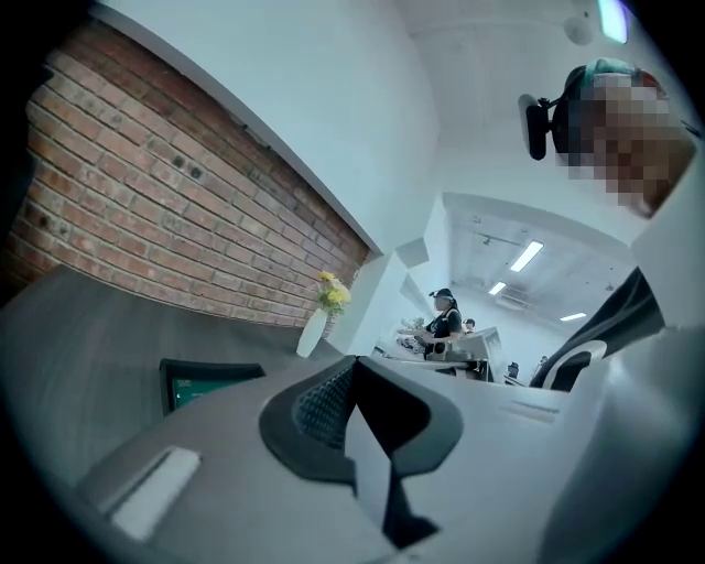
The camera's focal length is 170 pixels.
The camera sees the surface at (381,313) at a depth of 49.0 in.
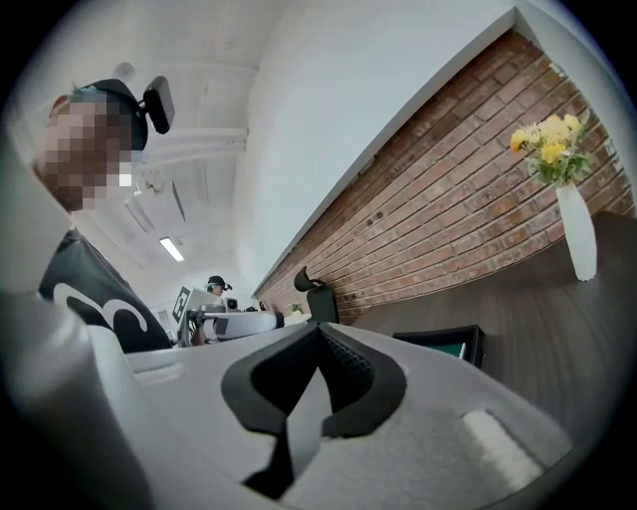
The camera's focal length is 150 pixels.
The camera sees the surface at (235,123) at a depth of 51.3 in.
